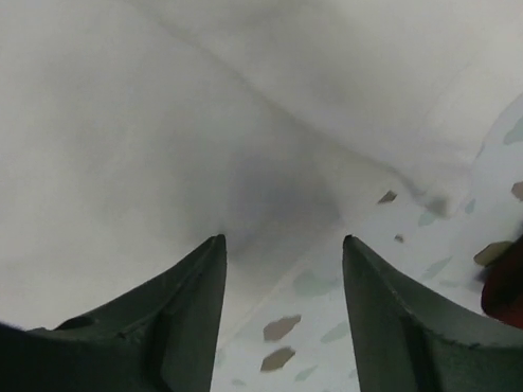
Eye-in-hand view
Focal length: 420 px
**Question:** Along the approach direction, how far must the gripper still advance to reach the white cloth at (x=145, y=86), in centimeters? A rough figure will do.
**Answer:** 2

**Question:** Check: the white cloth at (x=145, y=86) lies to the left of the end effector?
**Answer:** Yes

